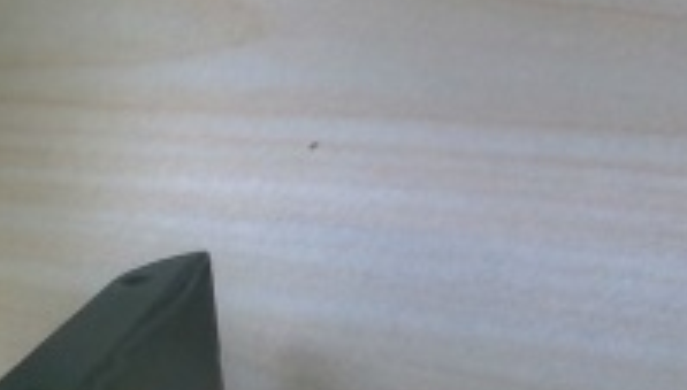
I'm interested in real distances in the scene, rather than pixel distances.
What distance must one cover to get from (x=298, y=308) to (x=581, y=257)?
0.045 m

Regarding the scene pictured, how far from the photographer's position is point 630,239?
109mm

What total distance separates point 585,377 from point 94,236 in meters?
0.084

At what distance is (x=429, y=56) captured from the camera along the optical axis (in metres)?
0.129

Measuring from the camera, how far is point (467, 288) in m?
0.113

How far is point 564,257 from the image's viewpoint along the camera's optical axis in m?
0.111

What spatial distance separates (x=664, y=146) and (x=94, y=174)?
0.096 m

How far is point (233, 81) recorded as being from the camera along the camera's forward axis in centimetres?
13.7

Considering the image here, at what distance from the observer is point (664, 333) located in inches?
4.07

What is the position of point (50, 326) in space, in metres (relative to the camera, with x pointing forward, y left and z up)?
(0.127, 0.047, -0.021)

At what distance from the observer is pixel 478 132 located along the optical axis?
0.399 feet

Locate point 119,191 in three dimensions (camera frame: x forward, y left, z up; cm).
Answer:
(13.4, 3.8, 0.0)

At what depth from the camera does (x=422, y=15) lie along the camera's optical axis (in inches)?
5.19

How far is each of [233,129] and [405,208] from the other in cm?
3.4

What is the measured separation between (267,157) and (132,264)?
0.093ft

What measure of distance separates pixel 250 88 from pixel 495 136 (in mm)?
44

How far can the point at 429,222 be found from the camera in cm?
11.9

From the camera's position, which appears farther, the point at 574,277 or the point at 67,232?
the point at 67,232

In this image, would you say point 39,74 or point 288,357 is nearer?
point 288,357

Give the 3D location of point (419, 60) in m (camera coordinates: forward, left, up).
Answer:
(0.129, -0.013, 0.023)
